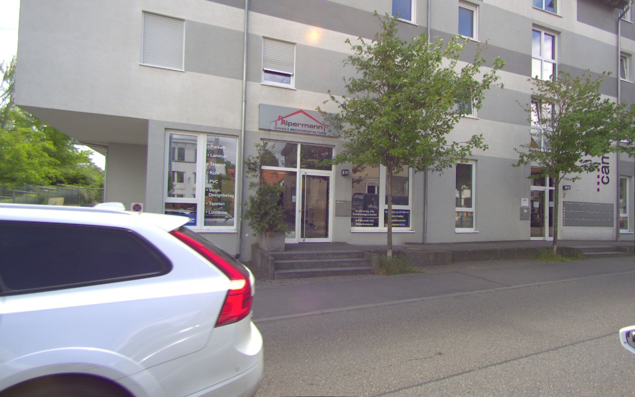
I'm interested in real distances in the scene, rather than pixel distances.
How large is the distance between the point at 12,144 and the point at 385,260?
31.9 meters

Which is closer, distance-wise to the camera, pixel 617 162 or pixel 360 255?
pixel 360 255

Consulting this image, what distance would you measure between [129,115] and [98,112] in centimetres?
69

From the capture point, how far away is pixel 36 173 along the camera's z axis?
23427 mm

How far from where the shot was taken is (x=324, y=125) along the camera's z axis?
9.75m

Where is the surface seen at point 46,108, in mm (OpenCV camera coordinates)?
(-6523, -2131, 7780)

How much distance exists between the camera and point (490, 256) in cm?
1052

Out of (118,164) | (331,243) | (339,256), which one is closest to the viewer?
(339,256)

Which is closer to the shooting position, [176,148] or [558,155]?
[176,148]

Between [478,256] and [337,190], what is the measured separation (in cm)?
491

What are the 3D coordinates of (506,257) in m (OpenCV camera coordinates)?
(5.95, 1.74, 10.37)

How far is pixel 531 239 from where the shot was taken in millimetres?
12854

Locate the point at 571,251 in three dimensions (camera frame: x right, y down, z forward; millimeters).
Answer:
(8707, 1691, 11295)

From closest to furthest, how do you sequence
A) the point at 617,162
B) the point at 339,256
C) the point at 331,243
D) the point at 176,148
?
the point at 339,256 → the point at 176,148 → the point at 331,243 → the point at 617,162

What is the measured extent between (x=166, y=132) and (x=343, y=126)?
17.0ft

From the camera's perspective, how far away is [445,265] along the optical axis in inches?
346

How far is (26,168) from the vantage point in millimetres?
22987

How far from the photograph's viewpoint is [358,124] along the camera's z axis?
8.56 meters

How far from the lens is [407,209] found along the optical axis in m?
11.4

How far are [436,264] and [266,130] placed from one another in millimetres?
5986

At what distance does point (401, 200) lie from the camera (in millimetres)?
11737

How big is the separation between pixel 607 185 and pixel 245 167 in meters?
16.7

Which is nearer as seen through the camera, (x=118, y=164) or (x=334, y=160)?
(x=334, y=160)
